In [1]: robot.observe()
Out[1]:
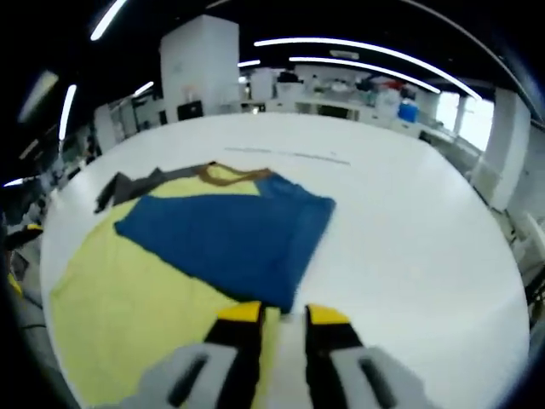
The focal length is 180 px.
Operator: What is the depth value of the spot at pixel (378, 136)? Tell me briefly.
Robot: 43.9 cm.
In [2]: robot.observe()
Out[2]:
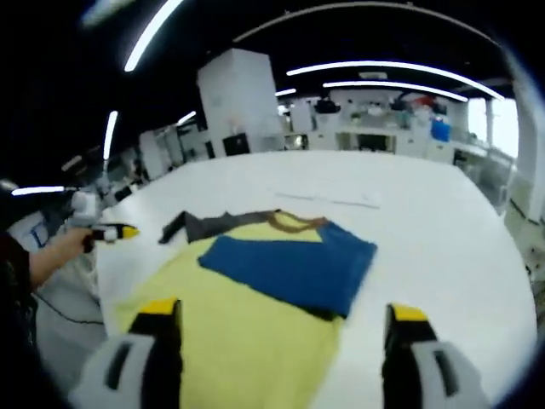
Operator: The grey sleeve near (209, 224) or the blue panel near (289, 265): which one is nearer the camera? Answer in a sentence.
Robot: Pretty sure it's the blue panel.
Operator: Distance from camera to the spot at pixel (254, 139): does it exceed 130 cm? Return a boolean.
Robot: true
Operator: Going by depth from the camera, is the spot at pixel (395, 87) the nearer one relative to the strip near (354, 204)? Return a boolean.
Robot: false
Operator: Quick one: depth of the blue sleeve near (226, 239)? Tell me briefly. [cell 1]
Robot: 17.2 cm from the camera.
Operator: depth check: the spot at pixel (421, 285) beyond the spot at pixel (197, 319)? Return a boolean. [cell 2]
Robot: false
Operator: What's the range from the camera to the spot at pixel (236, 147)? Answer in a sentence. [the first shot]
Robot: The depth is 37.8 cm.
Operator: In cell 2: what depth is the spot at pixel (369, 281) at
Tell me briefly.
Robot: Maybe 21.6 cm.
